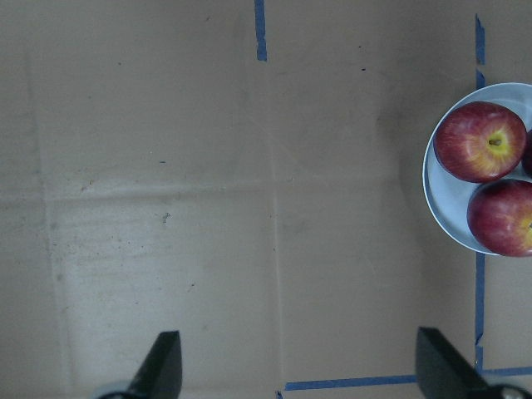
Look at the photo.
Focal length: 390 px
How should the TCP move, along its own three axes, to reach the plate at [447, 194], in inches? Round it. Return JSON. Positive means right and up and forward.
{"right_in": 7, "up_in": 1, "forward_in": 11}

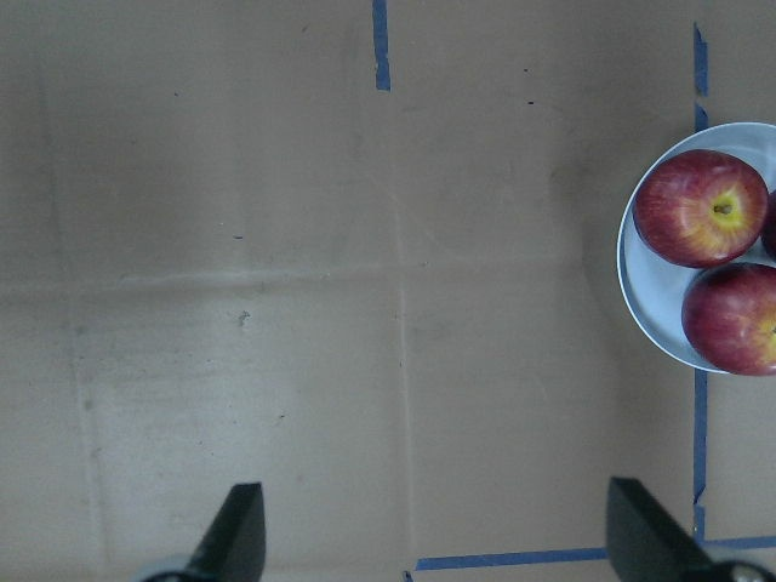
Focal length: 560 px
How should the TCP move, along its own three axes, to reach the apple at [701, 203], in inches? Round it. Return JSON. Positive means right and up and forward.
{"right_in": 7, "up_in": 4, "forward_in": 8}

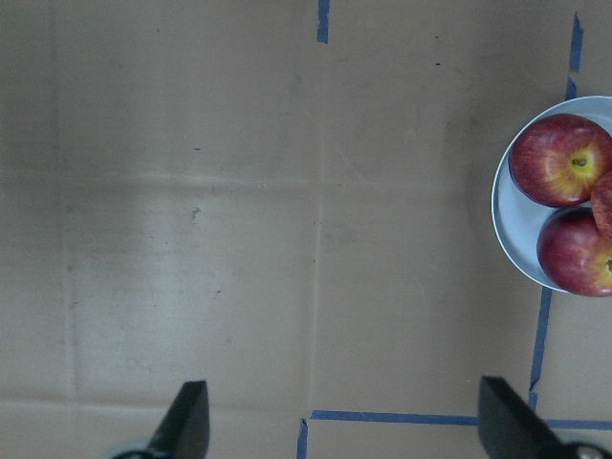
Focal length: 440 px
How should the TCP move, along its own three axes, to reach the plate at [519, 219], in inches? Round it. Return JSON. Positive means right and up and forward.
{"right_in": 7, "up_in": 2, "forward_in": 11}

